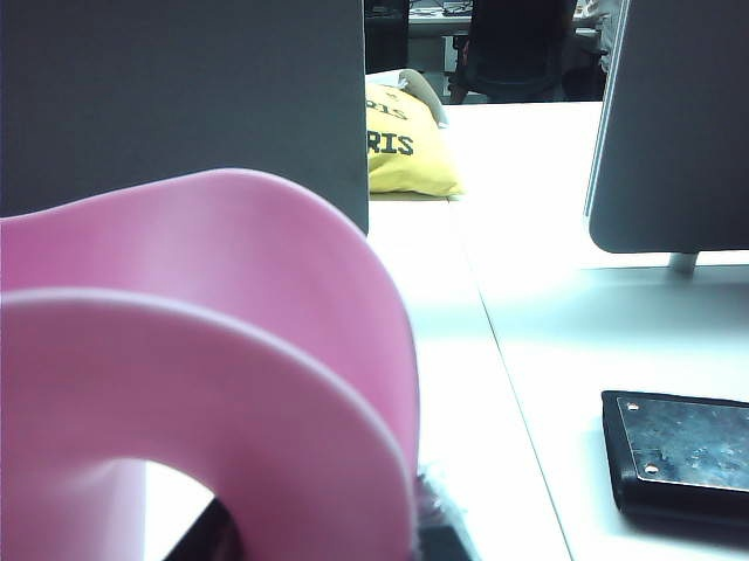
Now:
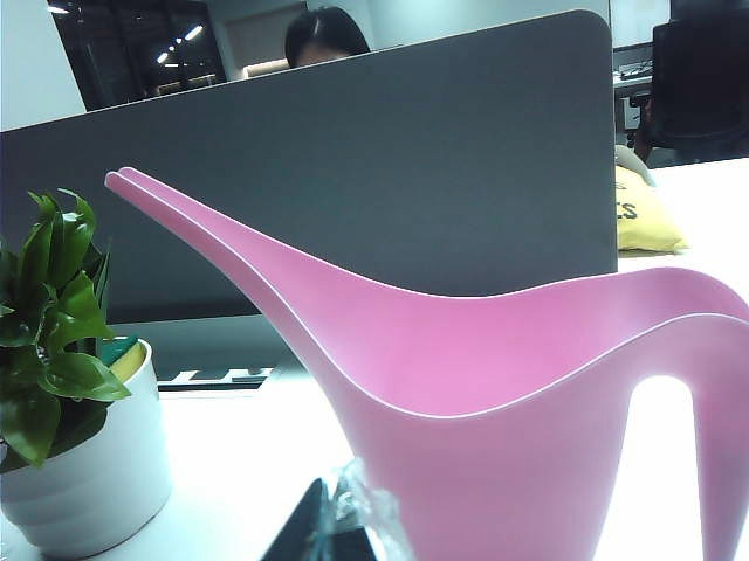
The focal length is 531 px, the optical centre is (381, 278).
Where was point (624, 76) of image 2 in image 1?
[447, 12]
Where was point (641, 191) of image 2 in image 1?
[424, 124]
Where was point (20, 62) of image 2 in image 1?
out of view
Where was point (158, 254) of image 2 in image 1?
out of view
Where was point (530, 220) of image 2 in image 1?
[254, 140]
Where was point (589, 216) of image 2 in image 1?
[331, 142]
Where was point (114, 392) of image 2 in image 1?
out of view
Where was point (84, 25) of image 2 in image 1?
out of view
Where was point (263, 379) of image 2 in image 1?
out of view
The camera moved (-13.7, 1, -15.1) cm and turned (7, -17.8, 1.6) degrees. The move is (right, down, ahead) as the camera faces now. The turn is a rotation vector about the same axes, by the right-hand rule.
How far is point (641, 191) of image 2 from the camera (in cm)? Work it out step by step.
Match in image 1: (424, 124)
Lens distortion: small
Corrected for the turn = (424, 124) rotated by (-7, 17.8, -1.6) degrees = (593, 180)
Disparity in x = 593 - 641 = -48 px
Pixels from centre = 593 - 381 = 212 px
Depth = (focal length * move right - pixels from centre * move ahead) / disparity = (531 * (-13.7) - 212 * (-15.1)) / (-48) = (-7274.7 - (-3201.2)) / (-48) = -4073.5 / (-48) = 84.9 cm
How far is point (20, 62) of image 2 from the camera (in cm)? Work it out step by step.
Match in image 1: out of view, so can't triangulate
Estimated depth ~ 253.8 cm
